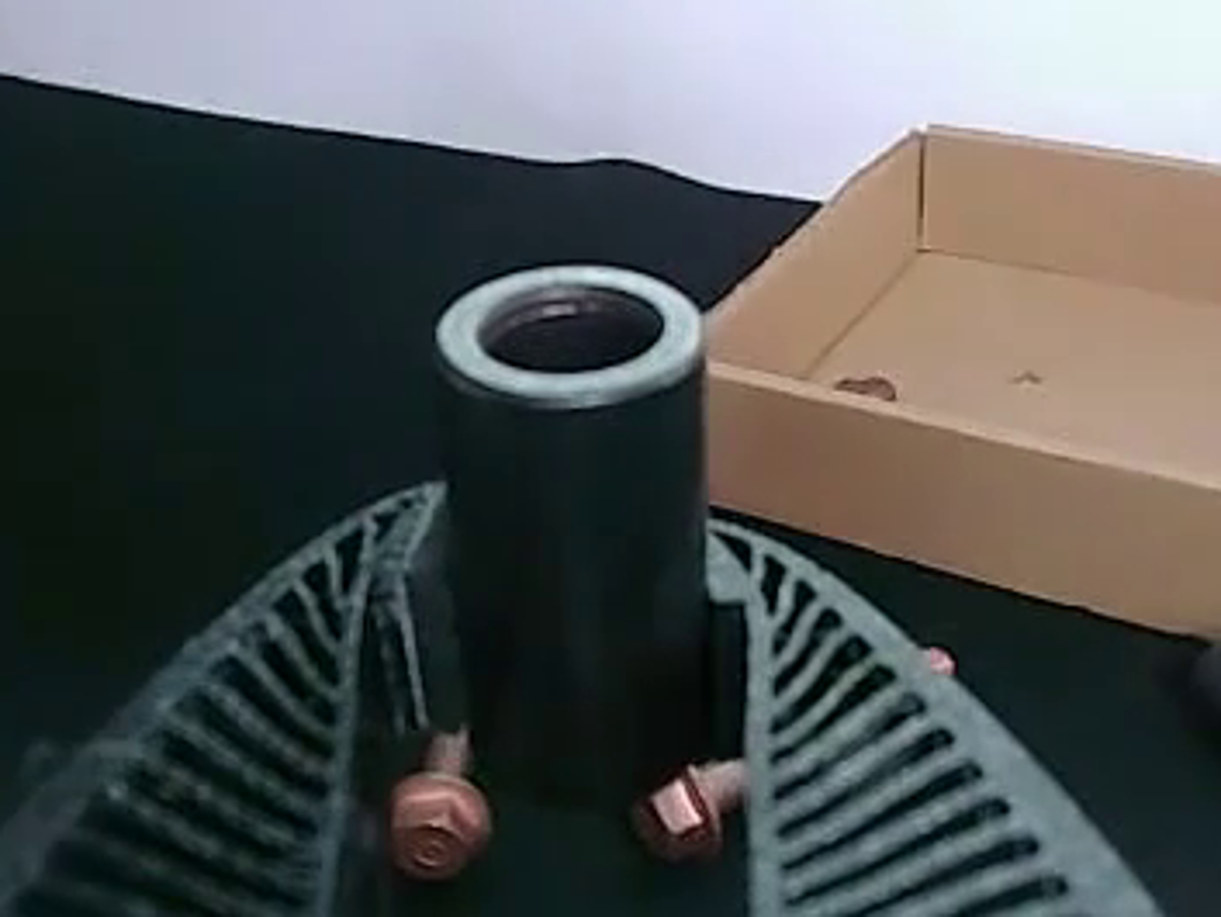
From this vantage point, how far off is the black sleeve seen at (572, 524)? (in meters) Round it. 0.11
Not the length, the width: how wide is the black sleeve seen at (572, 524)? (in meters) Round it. 0.02
